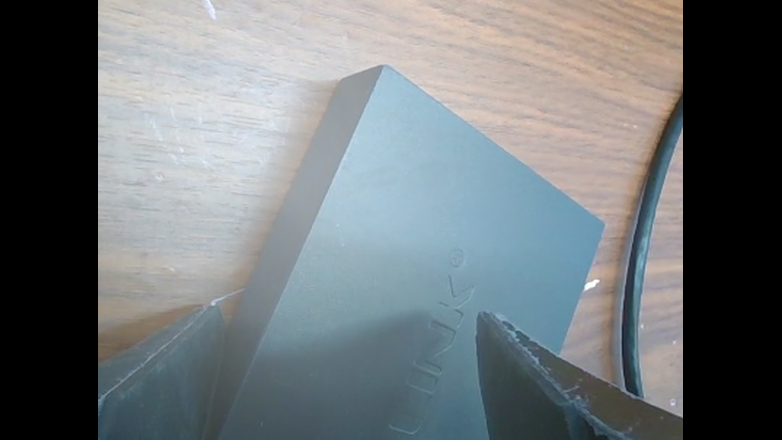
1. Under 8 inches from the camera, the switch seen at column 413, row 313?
Yes.
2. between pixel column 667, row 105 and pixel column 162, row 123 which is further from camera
Pixel column 667, row 105.
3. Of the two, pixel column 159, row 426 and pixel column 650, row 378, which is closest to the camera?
Pixel column 159, row 426.
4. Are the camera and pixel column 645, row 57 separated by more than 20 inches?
No.
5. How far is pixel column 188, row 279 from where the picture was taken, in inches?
Approx. 5.8 inches.
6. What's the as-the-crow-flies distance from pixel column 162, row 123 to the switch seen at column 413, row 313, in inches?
Approx. 3.2 inches.
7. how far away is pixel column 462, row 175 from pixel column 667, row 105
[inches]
Approx. 5.8 inches.
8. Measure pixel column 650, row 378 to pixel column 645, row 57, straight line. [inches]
Approx. 5.5 inches.
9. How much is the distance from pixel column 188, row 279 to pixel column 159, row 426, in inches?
Approx. 2.0 inches.
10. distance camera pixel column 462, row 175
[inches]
Approx. 6.1 inches.
